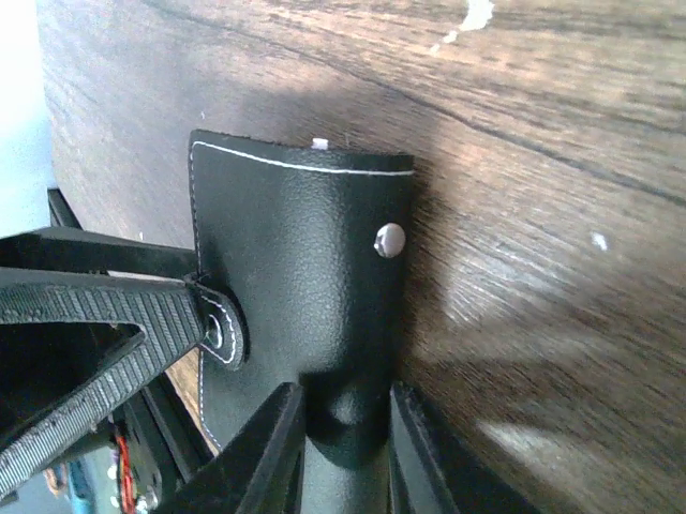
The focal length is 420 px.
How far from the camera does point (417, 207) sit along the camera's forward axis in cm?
8.6

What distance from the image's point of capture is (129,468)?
0.305m

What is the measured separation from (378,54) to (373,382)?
68mm

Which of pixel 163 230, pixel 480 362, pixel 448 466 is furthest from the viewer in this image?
pixel 163 230

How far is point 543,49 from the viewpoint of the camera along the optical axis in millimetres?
63

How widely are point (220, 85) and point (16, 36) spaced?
42.7 cm

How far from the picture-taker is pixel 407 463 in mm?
74

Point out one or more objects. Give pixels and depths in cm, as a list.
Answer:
- holder (300, 247): 8.1 cm

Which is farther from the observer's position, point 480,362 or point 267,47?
point 267,47

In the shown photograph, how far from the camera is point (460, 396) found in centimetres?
8.5

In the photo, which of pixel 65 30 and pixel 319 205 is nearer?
pixel 319 205

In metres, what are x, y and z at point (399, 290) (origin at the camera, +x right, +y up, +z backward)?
(0.012, -0.007, -0.083)

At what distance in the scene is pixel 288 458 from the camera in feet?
0.242

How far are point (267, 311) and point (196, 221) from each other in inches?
1.73

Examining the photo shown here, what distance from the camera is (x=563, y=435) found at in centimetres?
7.0

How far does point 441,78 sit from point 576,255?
4.0cm

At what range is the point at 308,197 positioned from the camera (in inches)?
3.02

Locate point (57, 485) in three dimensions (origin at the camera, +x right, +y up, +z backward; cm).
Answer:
(-41.7, -33.6, -60.8)
